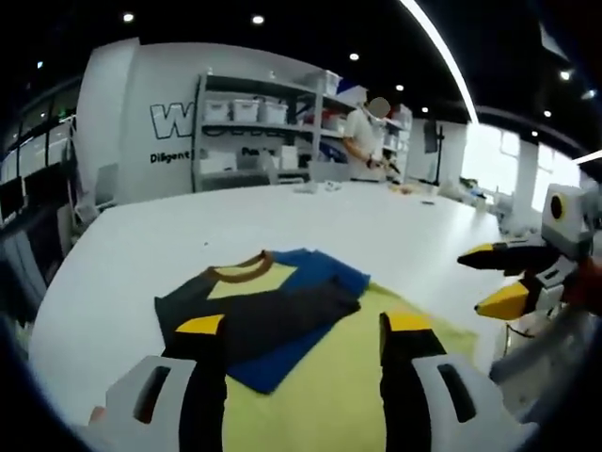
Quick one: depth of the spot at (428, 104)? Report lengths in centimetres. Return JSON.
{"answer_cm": 404.1}
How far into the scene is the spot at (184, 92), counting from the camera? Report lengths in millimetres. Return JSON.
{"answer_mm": 1743}
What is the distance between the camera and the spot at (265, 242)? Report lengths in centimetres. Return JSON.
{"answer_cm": 48.2}
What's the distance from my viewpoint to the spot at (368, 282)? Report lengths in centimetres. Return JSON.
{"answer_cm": 33.7}
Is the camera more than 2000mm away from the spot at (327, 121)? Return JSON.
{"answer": true}
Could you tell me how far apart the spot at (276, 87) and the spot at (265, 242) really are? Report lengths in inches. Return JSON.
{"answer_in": 92.7}
